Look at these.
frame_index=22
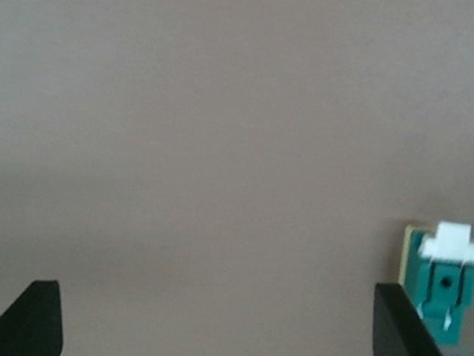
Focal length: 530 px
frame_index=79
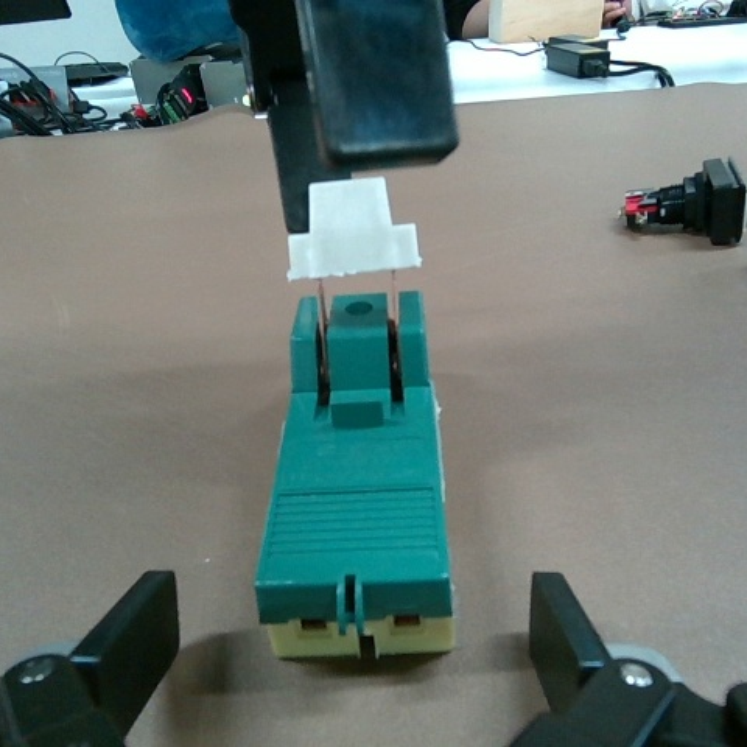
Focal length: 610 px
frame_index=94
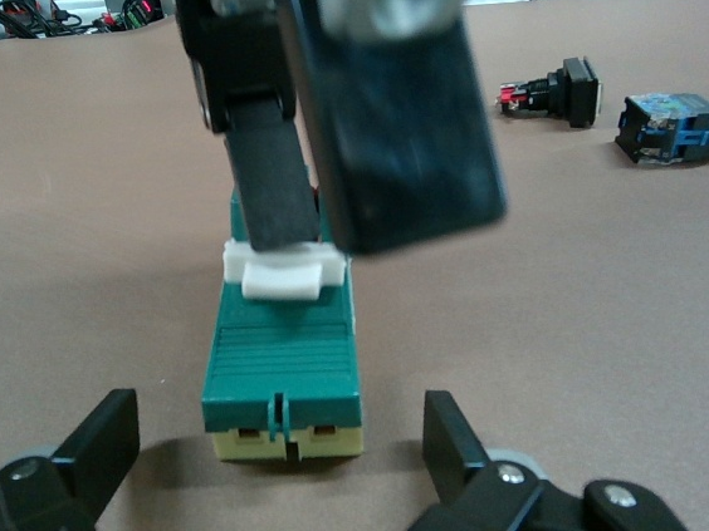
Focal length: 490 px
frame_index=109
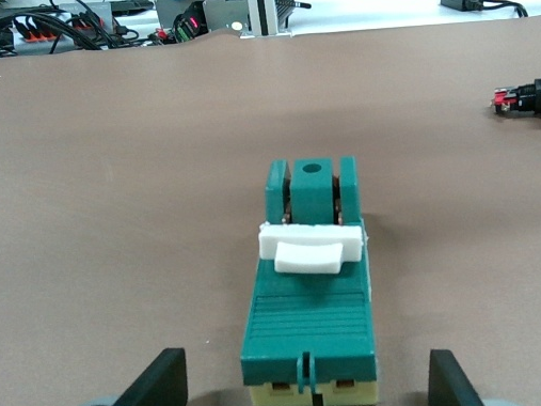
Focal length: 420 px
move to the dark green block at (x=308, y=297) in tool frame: 0.2 centimetres right, 3.5 centimetres up, 1.4 centimetres back
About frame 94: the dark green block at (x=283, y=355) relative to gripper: 0.3 centimetres right, 3.0 centimetres up, 2.3 centimetres back
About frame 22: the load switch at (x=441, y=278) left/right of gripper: Right
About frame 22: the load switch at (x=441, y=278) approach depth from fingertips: 21.4 centimetres
